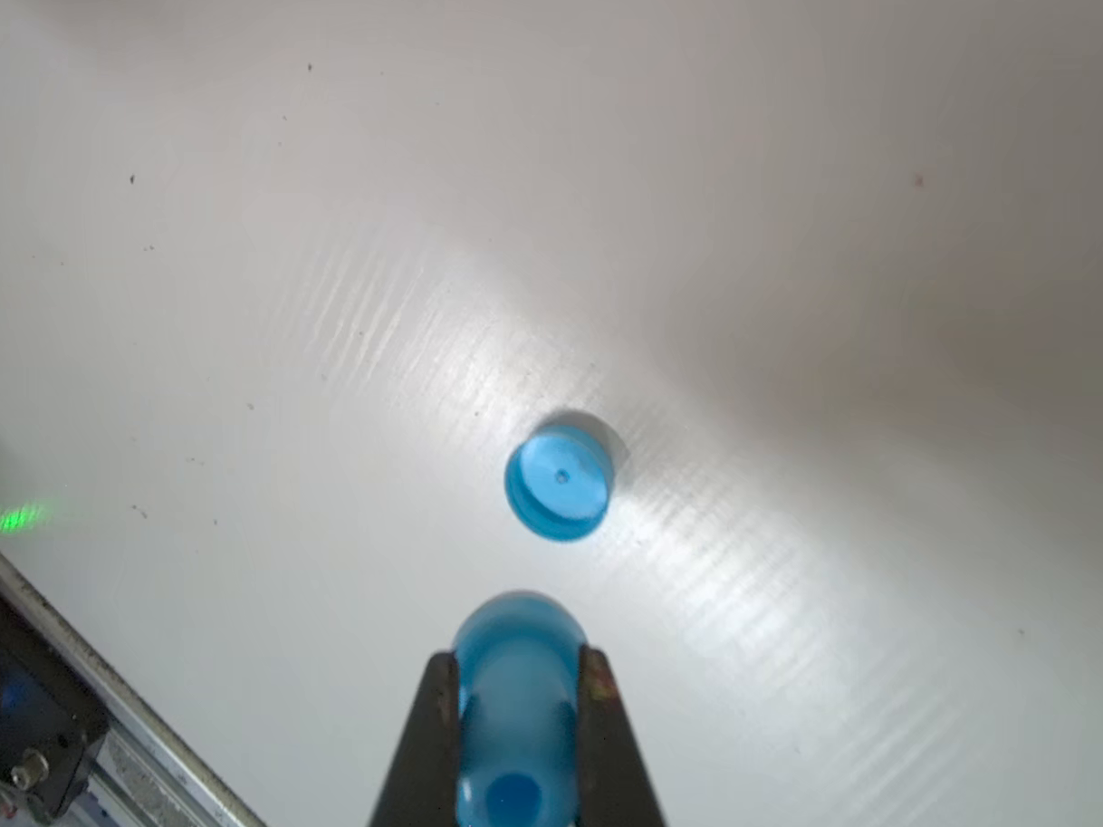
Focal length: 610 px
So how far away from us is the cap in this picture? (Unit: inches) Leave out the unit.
5.8

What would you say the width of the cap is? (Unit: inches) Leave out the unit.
1.0

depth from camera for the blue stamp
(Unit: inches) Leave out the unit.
3.1

